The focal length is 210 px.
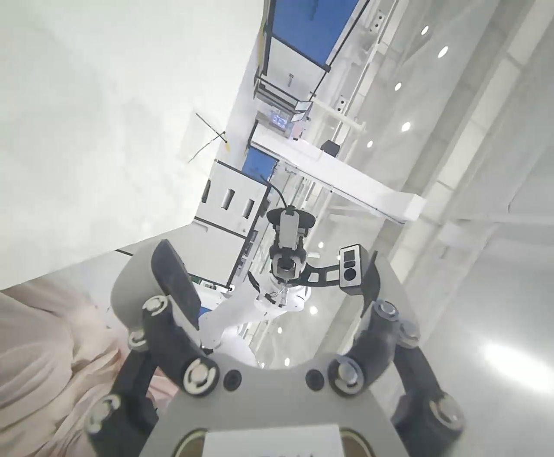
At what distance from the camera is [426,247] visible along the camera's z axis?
3423 mm

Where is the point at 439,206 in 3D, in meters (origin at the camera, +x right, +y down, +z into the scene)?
(2.772, -0.583, 3.227)

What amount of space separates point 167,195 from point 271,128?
13.340ft

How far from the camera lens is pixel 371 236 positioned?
3.937 meters

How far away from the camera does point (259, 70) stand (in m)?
3.247

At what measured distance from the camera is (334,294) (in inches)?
161.75

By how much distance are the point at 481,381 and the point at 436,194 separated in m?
2.646

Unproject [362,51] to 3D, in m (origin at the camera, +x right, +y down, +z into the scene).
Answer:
(1.876, -3.974, 4.006)

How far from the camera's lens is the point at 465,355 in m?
2.487

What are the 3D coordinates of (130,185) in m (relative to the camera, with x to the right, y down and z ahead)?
(-0.185, -0.073, 0.253)

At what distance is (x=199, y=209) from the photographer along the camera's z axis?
3.636 ft

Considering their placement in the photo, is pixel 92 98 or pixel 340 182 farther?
pixel 340 182

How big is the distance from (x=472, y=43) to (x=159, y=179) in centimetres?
535.2

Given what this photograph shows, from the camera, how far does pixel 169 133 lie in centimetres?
29.8

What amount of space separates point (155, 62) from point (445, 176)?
414.4cm

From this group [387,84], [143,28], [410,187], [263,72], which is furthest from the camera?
[387,84]

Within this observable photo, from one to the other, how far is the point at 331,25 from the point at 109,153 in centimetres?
312.0

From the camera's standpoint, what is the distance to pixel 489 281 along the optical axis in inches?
96.91

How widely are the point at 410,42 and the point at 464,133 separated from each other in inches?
116.88

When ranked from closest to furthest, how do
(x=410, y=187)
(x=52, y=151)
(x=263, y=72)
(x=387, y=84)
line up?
(x=52, y=151)
(x=263, y=72)
(x=410, y=187)
(x=387, y=84)

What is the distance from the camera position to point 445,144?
3216 millimetres
